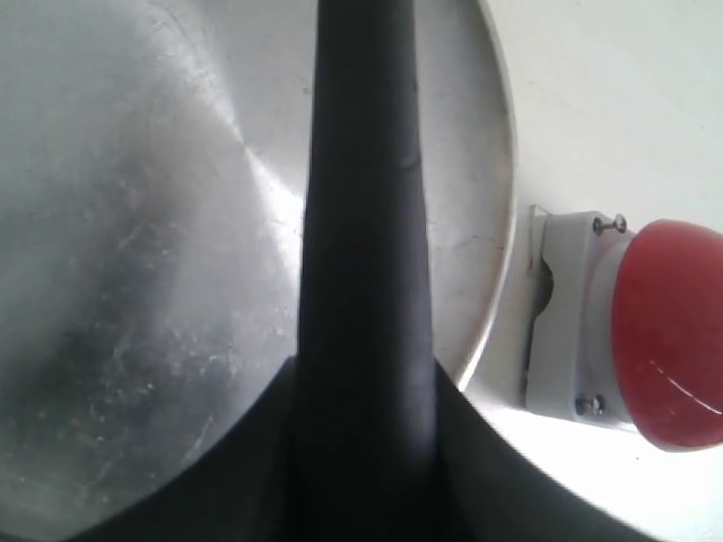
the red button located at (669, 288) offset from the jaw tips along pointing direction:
3 in.
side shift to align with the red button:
Right 4 in.
